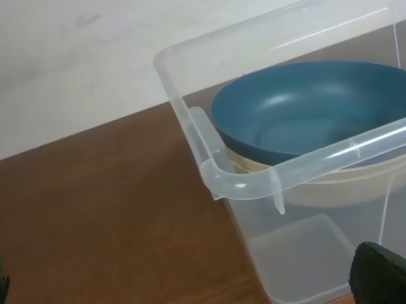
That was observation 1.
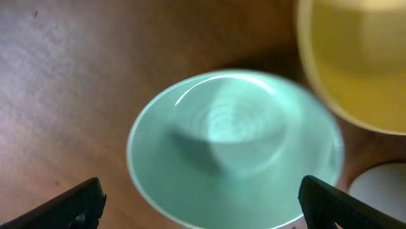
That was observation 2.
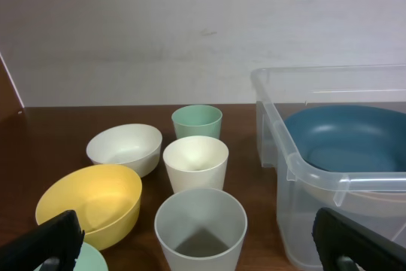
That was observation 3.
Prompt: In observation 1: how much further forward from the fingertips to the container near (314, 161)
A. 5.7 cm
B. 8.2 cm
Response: B

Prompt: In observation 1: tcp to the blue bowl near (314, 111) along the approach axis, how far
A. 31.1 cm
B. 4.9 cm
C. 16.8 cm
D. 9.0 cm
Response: A

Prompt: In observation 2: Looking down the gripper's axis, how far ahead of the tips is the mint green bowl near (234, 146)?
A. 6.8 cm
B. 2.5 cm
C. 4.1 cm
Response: A

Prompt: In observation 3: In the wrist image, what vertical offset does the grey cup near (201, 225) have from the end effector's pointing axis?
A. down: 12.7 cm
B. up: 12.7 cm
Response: A

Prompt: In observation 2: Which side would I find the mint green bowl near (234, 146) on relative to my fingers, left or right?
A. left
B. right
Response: B

